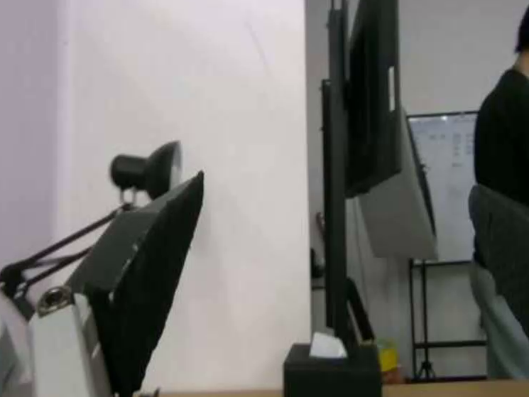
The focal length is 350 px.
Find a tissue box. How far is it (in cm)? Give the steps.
Position in the image: (336, 389)
Endpoints: (284, 381), (380, 383)
Span in the image = √((380 − 284)² + (383 − 381)²) = 96 px
True span ≈ 19.2 cm
Distance = focal length × true span ÷ span in the image = 350 × 19.2 ÷ 96 = 70.0 cm
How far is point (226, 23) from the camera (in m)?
0.930
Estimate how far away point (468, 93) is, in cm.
288.7
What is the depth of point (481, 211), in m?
0.124
